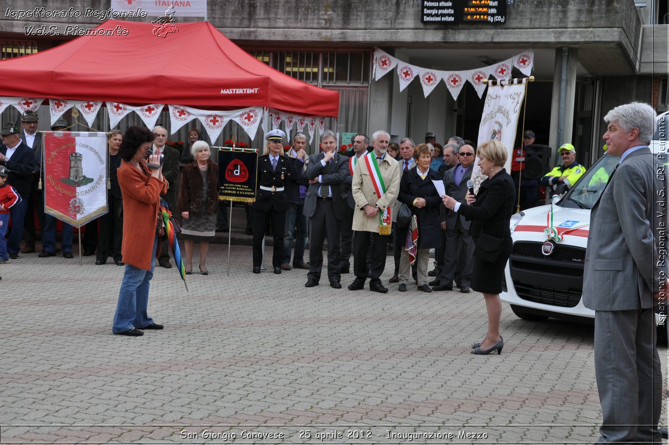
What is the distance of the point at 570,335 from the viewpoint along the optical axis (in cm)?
788

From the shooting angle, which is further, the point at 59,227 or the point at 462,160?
the point at 59,227

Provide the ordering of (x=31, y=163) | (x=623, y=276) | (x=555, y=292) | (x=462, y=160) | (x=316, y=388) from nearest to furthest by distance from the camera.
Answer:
(x=623, y=276) → (x=316, y=388) → (x=555, y=292) → (x=462, y=160) → (x=31, y=163)

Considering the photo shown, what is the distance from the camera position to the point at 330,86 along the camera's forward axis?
16781mm

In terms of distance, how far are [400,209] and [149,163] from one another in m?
4.28

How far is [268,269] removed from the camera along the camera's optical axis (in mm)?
11828

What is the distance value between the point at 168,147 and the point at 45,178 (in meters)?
2.03

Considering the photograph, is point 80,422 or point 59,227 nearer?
point 80,422

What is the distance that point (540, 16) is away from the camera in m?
14.7

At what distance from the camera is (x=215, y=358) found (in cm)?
633

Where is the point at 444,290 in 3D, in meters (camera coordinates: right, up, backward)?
(1.61, -0.99, -10.52)

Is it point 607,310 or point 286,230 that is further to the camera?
point 286,230

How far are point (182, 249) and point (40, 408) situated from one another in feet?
29.2

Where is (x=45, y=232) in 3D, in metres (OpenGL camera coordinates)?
(-4.90, -0.18, -12.20)

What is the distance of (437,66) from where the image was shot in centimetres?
1830

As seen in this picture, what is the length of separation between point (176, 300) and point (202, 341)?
2191 millimetres

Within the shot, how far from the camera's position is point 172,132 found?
12508mm

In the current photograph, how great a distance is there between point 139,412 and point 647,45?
1789 centimetres

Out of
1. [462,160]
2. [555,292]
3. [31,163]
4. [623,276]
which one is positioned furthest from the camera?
[31,163]

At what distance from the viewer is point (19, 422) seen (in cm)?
458

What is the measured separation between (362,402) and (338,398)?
0.60 ft

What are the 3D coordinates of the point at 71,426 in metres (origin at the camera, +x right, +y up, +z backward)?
(-1.66, -1.29, -4.54)

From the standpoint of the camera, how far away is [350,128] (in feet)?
55.4
